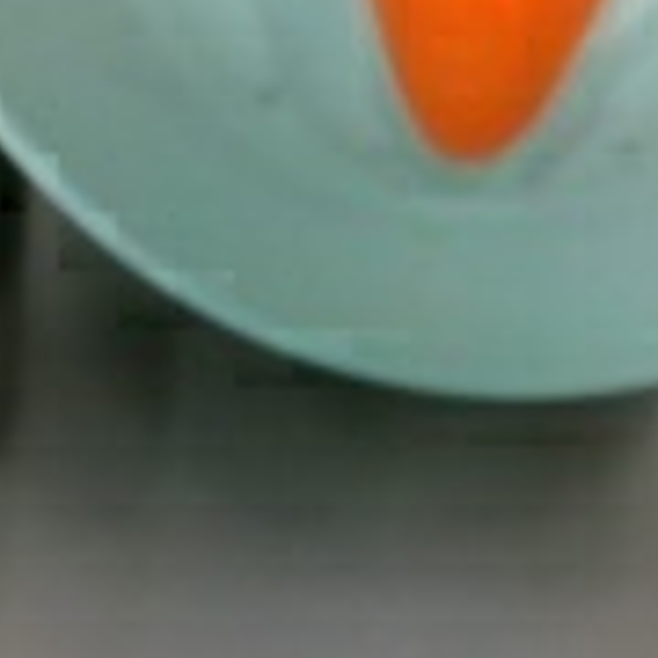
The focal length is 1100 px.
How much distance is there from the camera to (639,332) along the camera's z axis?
117 mm

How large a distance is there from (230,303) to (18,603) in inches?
3.32

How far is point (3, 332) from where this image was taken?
16.2cm

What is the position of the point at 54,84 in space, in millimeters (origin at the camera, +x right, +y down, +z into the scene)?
(-27, -24, 113)

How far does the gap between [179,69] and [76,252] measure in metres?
0.037

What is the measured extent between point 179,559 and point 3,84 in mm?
86

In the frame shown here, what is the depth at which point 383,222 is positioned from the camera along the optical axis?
0.450 ft

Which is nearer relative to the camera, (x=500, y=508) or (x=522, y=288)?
(x=522, y=288)

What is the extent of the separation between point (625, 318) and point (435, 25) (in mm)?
39

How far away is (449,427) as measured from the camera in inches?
6.60

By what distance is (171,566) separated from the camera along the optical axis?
16.9 centimetres

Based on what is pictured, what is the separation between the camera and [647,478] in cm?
17.0

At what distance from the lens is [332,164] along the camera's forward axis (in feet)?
0.464

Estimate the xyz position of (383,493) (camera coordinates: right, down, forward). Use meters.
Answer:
(0.008, 0.025, 0.169)

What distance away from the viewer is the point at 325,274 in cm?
12.2

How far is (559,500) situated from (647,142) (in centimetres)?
5.7

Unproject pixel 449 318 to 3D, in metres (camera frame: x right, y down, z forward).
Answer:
(0.013, -0.001, 0.121)

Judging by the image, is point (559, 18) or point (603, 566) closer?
point (559, 18)

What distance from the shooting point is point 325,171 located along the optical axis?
5.53 inches

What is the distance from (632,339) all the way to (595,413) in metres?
0.055

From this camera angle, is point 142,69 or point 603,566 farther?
point 603,566
